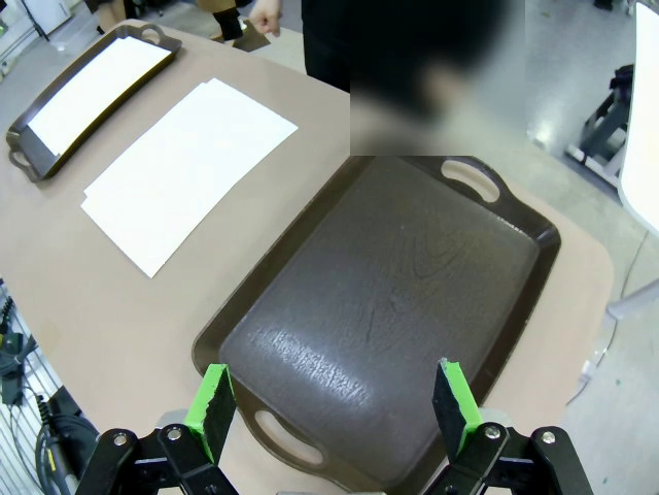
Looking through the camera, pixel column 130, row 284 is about 16 in away.
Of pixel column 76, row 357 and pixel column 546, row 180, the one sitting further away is pixel column 546, row 180.
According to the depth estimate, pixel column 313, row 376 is 14 in from the camera.
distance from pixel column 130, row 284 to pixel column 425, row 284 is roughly 13 in
